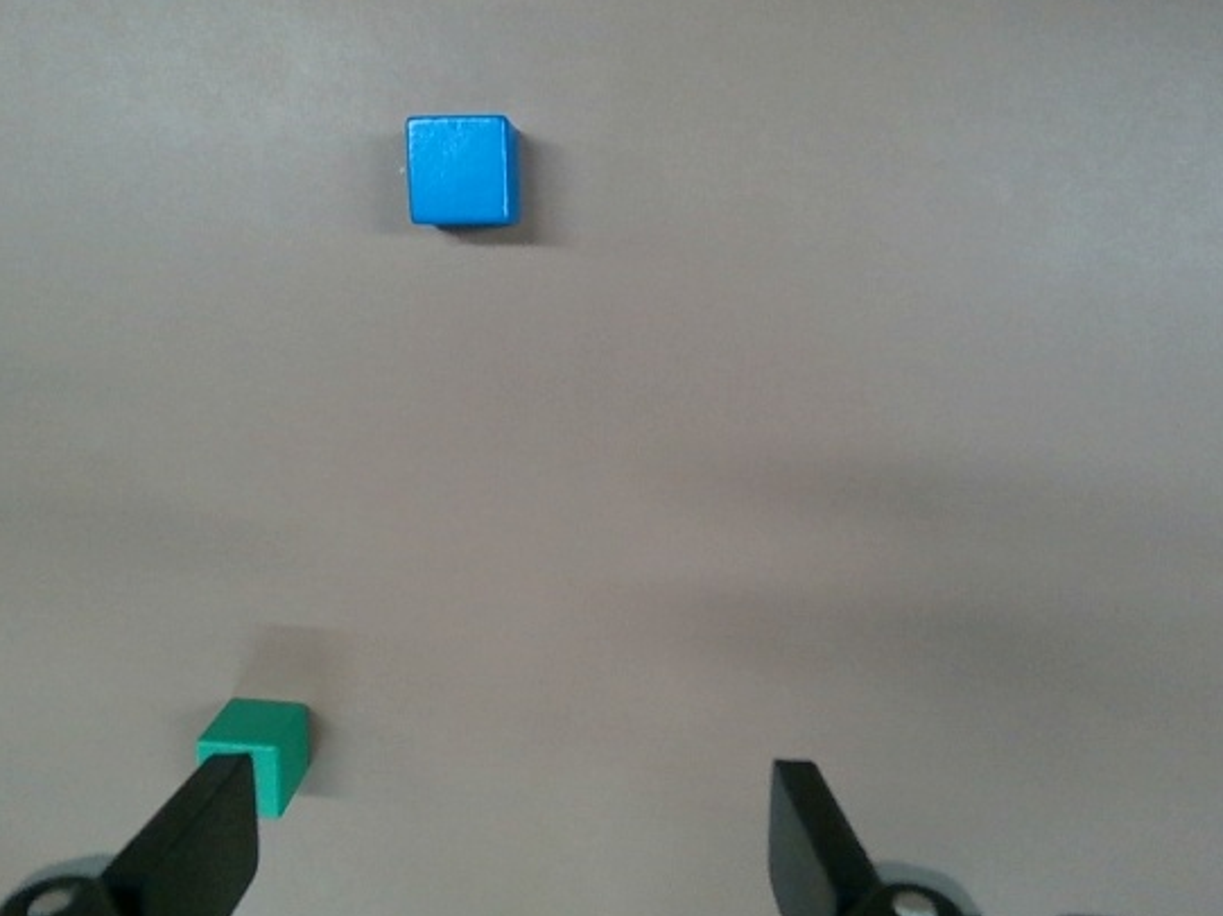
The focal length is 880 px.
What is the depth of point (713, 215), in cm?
46.8
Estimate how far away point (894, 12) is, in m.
0.441
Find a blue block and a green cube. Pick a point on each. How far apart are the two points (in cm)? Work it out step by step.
Blue block: pixel (462, 154), depth ≈ 41.8 cm
Green cube: pixel (261, 729), depth ≈ 52.5 cm
Offset across the image ≈ 33.7 cm
Depth offset = 52.5 - 41.8 = 10.7 cm
Distance = √(offset across the image² + depth offset²) = √(33.7² + 10.7²) = 35.4 cm
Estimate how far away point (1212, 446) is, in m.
0.492
